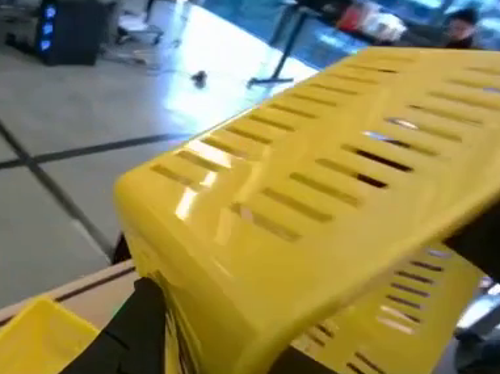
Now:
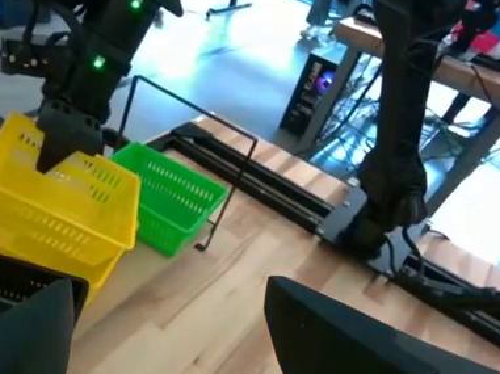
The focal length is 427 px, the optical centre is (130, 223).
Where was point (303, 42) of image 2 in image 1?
hidden
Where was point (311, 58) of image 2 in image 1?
hidden
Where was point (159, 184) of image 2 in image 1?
hidden
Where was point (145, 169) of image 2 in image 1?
hidden
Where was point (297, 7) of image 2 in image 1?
hidden
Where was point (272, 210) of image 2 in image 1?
hidden
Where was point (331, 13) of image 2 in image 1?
hidden
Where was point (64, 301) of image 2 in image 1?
on the gripper
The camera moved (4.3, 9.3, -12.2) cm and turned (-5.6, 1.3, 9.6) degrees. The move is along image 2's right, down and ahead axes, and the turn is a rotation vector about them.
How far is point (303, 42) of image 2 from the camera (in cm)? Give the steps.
Match in image 1: hidden, so can't triangulate
Depth by eye ≈ 410.2 cm
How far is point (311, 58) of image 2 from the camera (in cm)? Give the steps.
Match in image 1: hidden, so can't triangulate
Depth by eye ≈ 250.0 cm
